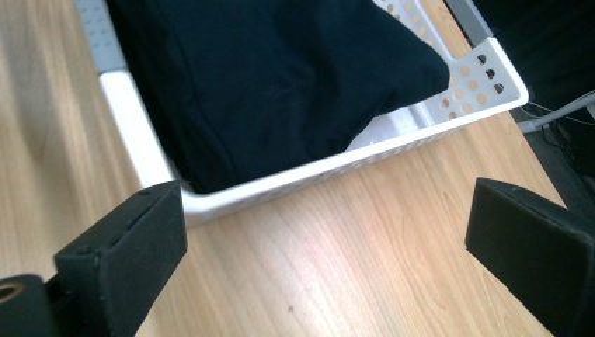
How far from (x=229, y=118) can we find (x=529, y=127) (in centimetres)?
197.2

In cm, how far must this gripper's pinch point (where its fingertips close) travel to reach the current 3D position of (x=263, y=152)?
6.4

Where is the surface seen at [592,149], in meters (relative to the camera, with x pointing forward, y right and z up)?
(1.673, 1.631, 0.103)

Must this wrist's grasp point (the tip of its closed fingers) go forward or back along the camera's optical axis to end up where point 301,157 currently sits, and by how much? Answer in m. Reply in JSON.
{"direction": "forward", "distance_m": 0.072}

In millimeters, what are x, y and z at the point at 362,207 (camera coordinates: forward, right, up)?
(246, 53, -31)

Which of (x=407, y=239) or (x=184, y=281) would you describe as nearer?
(x=184, y=281)

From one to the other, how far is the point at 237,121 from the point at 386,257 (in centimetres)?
15.7

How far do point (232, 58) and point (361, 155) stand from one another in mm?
92

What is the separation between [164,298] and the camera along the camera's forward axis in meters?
0.171

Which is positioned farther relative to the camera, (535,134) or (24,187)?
(535,134)

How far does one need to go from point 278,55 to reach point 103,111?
0.120m

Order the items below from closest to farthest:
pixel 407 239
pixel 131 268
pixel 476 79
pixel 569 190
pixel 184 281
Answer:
pixel 131 268
pixel 184 281
pixel 407 239
pixel 476 79
pixel 569 190

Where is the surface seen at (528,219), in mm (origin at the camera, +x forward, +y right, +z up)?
(68, 52, -12)

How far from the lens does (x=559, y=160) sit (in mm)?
1707

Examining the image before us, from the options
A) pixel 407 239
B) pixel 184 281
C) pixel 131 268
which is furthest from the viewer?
pixel 407 239

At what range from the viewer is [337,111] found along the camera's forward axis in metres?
0.198

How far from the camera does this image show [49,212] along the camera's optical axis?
6.49 inches

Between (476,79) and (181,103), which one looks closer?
(181,103)

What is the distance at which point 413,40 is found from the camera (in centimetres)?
24.4

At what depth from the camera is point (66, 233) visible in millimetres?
164

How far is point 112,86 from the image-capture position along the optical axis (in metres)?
0.120

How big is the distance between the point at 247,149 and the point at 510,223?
120 millimetres

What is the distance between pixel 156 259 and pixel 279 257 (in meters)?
0.143

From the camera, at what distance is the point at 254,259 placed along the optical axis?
19.8 centimetres

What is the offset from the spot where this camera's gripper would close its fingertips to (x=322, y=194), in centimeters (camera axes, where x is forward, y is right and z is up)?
(12.3, 1.0, -1.4)

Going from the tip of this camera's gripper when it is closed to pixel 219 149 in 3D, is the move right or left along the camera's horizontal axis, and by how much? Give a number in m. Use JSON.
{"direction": "left", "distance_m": 0.047}

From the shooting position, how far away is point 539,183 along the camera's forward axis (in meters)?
0.356
